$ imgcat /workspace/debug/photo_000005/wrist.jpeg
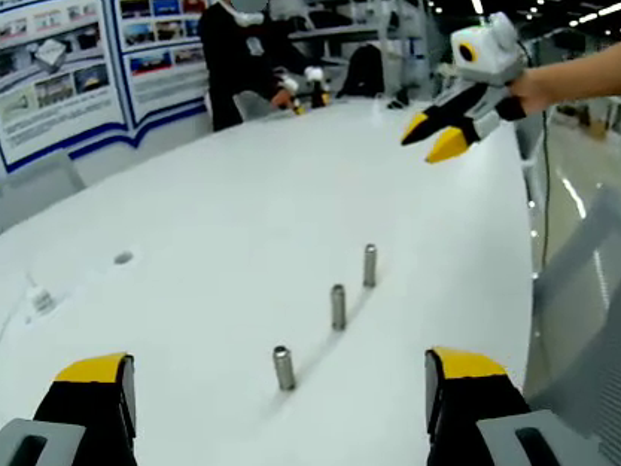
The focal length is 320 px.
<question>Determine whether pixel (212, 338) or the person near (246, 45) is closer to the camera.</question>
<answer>Pixel (212, 338)</answer>
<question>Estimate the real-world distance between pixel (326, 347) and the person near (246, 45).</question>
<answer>1527 mm</answer>
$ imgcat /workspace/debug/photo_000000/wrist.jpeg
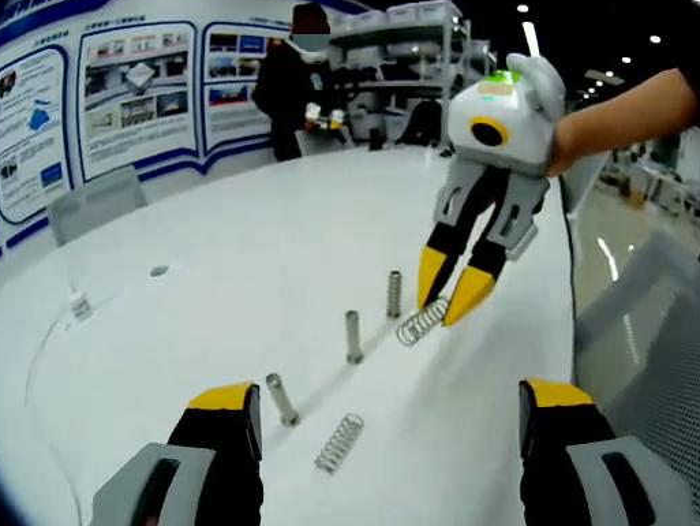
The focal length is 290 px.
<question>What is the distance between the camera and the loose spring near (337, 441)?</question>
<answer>195 mm</answer>
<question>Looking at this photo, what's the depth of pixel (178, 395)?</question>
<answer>232 mm</answer>
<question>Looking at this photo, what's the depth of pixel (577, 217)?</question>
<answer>779 mm</answer>
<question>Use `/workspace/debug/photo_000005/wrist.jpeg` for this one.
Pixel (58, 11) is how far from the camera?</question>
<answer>1159 mm</answer>
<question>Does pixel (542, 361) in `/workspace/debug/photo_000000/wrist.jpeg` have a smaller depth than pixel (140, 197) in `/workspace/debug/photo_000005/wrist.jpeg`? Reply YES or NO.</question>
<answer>YES</answer>
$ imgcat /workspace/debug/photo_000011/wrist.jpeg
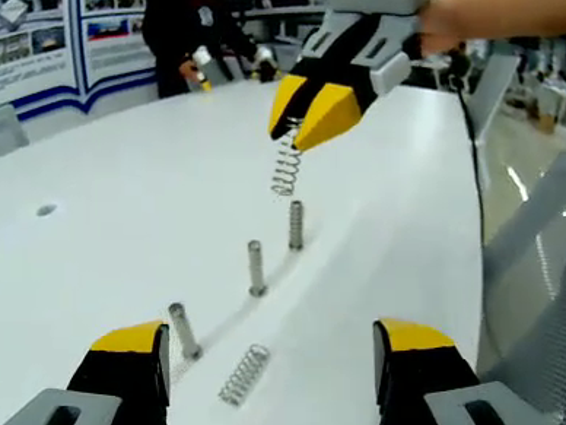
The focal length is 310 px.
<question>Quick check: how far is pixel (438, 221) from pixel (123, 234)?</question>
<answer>423 mm</answer>
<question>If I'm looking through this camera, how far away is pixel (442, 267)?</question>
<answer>311 mm</answer>
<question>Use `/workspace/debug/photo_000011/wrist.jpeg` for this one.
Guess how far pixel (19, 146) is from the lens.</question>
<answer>802 mm</answer>
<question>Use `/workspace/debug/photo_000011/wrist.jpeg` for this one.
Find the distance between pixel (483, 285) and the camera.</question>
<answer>310 mm</answer>
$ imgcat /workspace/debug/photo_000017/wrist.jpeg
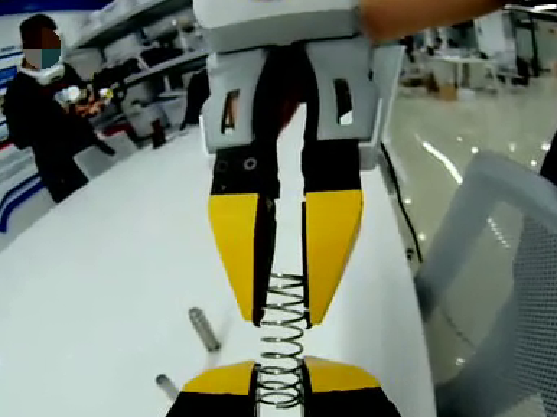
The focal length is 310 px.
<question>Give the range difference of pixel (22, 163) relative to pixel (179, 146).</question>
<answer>383 mm</answer>
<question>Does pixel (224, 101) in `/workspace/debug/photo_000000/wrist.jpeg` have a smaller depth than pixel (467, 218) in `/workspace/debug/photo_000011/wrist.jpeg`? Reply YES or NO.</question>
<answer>NO</answer>
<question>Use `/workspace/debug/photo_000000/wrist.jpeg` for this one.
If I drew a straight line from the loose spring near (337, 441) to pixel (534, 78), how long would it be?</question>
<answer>294 mm</answer>
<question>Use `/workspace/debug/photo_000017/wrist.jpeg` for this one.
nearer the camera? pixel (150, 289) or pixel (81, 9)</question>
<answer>Pixel (150, 289)</answer>
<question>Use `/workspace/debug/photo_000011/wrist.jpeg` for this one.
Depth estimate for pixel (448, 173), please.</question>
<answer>524 mm</answer>
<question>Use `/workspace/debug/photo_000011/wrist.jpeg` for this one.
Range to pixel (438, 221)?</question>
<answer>389 mm</answer>
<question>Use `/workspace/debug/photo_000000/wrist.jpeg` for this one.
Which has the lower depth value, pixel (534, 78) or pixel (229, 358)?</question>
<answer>Pixel (534, 78)</answer>
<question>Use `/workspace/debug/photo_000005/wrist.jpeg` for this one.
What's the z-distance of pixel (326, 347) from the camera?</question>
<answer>318 mm</answer>
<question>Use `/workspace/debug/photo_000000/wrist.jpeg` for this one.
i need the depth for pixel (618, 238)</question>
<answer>1950 mm</answer>
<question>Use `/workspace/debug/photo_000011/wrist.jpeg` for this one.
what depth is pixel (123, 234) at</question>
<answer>366 mm</answer>
